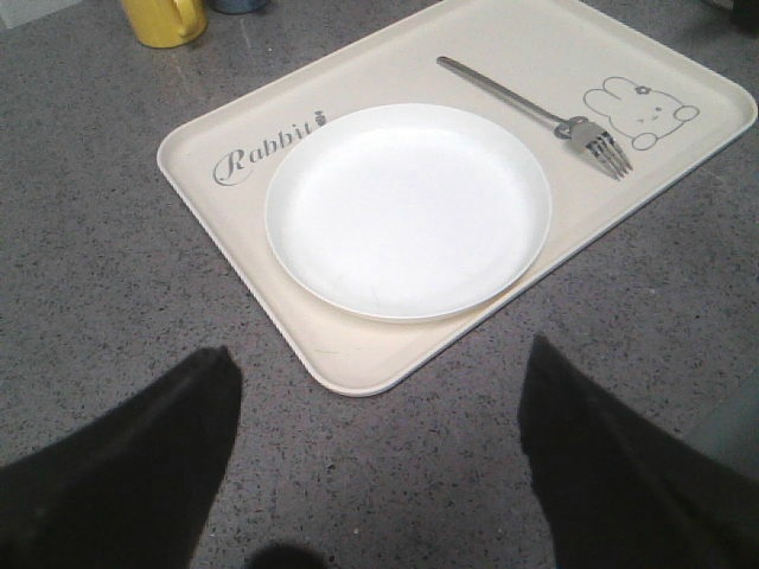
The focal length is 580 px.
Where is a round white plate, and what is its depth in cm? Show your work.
Pixel: (409, 210)
Edges: (266, 212), (549, 212)
Size in the image = 549 - 266 = 283 px
Actual size ≈ 18.2 cm
Distance = focal length * actual size / size in the image = 580 * 18.2 / 283 = 37.3 cm
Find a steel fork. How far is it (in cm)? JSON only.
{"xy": [581, 130], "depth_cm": 42.5}
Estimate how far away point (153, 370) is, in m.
0.337
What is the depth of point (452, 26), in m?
0.519
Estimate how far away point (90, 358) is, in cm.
34.4
